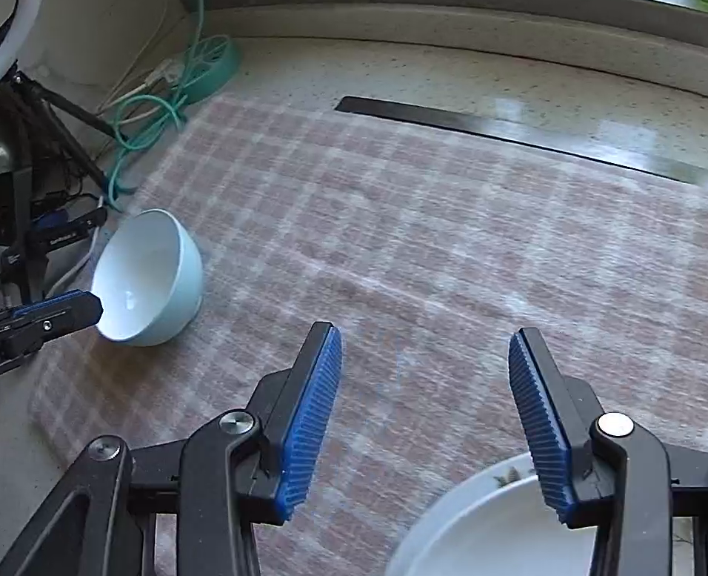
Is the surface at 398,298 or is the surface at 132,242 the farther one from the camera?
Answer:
the surface at 132,242
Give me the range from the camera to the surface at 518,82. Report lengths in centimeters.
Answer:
39 centimetres
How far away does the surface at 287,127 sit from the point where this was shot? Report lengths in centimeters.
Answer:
42 centimetres
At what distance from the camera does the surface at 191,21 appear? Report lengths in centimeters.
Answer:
63 centimetres
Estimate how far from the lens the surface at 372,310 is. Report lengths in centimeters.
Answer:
31 centimetres
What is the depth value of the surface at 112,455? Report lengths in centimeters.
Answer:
7 centimetres
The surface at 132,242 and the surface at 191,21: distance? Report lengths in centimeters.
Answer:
49 centimetres
